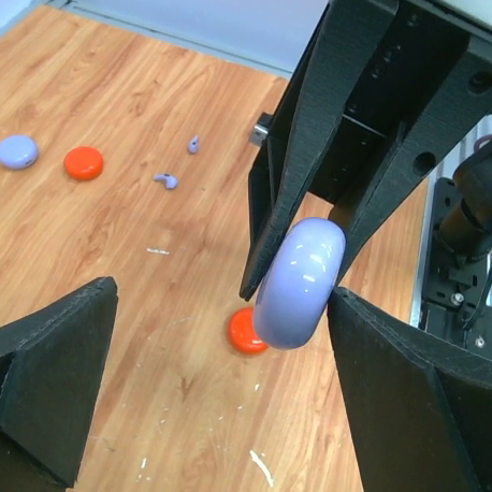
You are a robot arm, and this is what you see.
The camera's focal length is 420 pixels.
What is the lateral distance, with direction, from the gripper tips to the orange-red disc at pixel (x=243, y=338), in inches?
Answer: For the orange-red disc at pixel (x=243, y=338): 0.8 inches to the right.
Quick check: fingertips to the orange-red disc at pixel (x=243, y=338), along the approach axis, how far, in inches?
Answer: About 4.5 inches.
